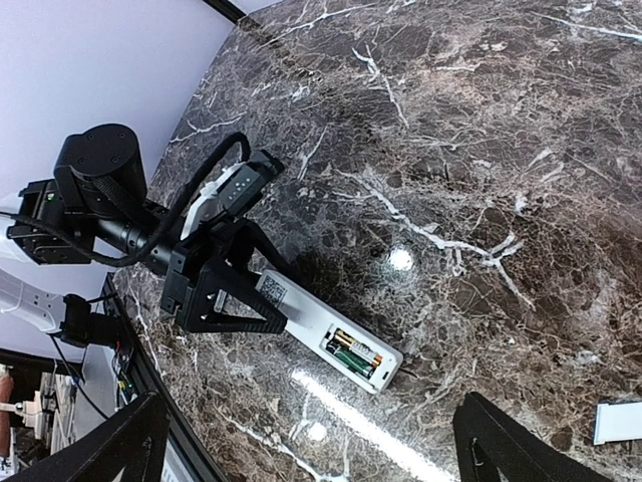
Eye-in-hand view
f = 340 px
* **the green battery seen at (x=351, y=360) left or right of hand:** right
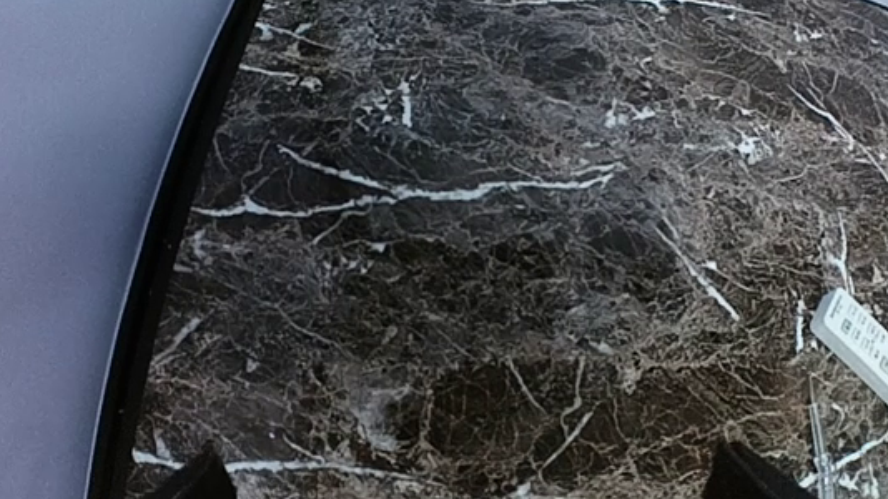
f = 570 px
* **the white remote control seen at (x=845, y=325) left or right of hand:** right
